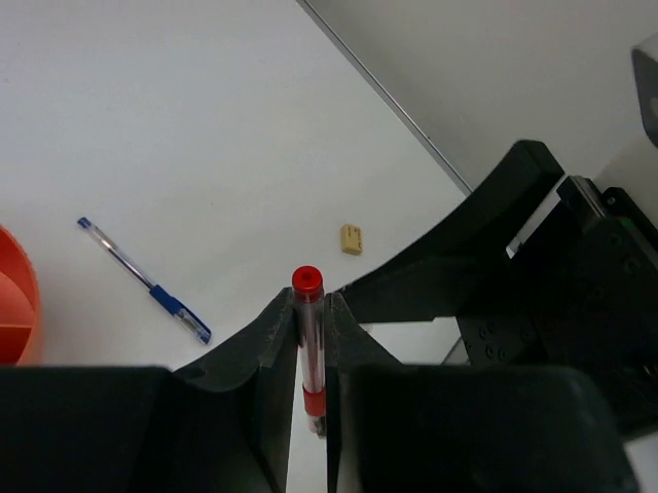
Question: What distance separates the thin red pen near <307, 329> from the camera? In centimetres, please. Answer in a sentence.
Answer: The thin red pen near <307, 329> has a depth from the camera of 12.4 cm.

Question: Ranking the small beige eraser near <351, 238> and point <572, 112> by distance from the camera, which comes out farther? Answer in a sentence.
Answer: Of the small beige eraser near <351, 238> and point <572, 112>, the one farther from the camera is point <572, 112>.

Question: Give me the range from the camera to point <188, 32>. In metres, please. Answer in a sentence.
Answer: Point <188, 32> sits 0.509 m from the camera.

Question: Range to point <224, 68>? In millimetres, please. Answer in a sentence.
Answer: Seen from the camera, point <224, 68> lies at a depth of 511 mm.

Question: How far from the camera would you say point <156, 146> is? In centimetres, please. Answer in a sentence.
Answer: The estimated depth of point <156, 146> from the camera is 40.5 cm.

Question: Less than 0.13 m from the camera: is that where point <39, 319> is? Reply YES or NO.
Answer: NO

